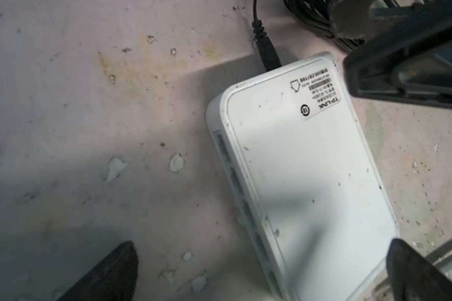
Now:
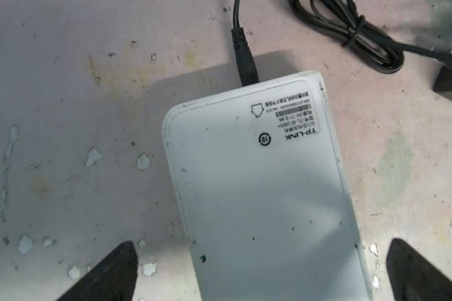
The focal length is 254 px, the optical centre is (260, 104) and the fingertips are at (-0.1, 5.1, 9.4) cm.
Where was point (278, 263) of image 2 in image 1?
[335, 217]
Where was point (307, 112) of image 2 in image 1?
[329, 85]
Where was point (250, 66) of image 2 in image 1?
[272, 54]
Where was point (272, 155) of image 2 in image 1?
[312, 123]
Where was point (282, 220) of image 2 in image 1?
[330, 178]
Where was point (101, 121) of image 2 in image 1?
[121, 124]
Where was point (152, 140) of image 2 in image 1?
[184, 137]
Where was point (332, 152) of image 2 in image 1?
[351, 115]
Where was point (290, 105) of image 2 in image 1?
[317, 79]
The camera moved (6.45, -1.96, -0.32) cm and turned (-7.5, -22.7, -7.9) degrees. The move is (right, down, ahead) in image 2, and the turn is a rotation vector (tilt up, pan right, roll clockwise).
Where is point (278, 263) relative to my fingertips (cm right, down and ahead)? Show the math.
In image 1: (335, 217)
Lens distortion: small
Corrected for the turn = (335, 217) rotated by (7.5, 22.7, 7.9) degrees = (439, 216)
Parallax in x = 439 - 278 = 161 px
Pixels from centre = 439 - 260 = 179 px
Depth = (focal length * move right - pixels from centre * move ahead) / parallax = (254 * 6.45 - 179 * (-0.32)) / 161 = (1638.3 - (-57.28)) / 161 = 1695.58 / 161 = 10.5 cm
Right of the camera: about 0.8 cm
Down from the camera: about 6.1 cm
From the fingertips = (right, down, depth) - fingertips = (0.8, 6.1, 10.5) - (-0.1, 5.1, 9.4) = (0.9, 1.0, 1.1) cm
Between the fingers? maybe
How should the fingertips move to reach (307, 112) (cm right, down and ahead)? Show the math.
In image 1: (329, 85)
Lens distortion: small
Corrected for the turn = (329, 85) rotated by (7.5, 22.7, 7.9) degrees = (466, 63)
Parallax in x = 466 - 307 = 159 px
Pixels from centre = 466 - 260 = 206 px
Depth = (focal length * move right - pixels from centre * move ahead) / parallax = (254 * 6.45 - 206 * (-0.32)) / 159 = (1638.3 - (-65.92)) / 159 = 1704.22 / 159 = 10.7 cm
Right of the camera = (x - centre x) * depth / focal length = (307 - 260) * 10.7 / 254 = 2.0 cm
Down from the camera = (y - centre y) * depth / focal length = (112 - 104) * 10.7 / 254 = 0.3 cm
From the fingertips = (right, down, depth) - fingertips = (2.0, 0.3, 10.7) - (-0.1, 5.1, 9.4) = (2.1, -4.8, 1.3) cm
Between the fingers? no
